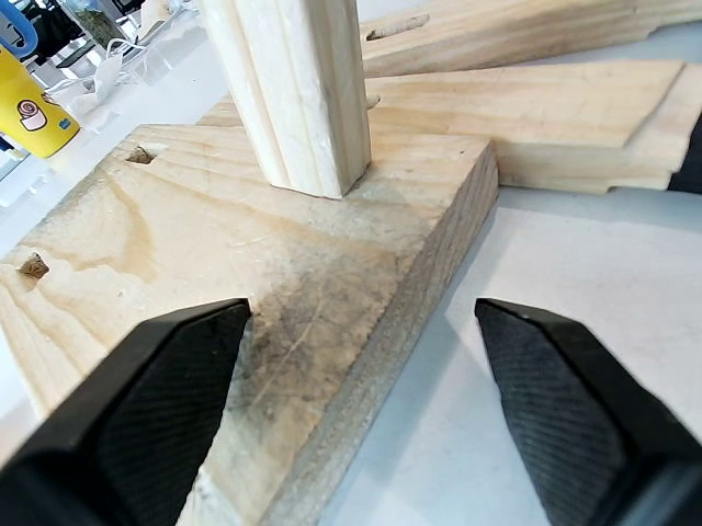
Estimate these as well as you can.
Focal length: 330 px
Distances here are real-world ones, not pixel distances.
The distance separating pixel (394, 333) and pixel (253, 261) is roughly 56 mm.
The distance from pixel (468, 365) to pixel (383, 174) is 73 mm.
Between pixel (260, 86) and pixel (19, 310), the distance is 149 mm.
Of pixel (19, 310) and pixel (394, 333), the shallower in depth is pixel (394, 333).
The z-distance from the camera to pixel (260, 86) is 109 mm.
From the camera's viewpoint, the farther of pixel (383, 174) and pixel (468, 365) is pixel (383, 174).
Seen from the camera, pixel (253, 261) lies at a depth of 116 mm.
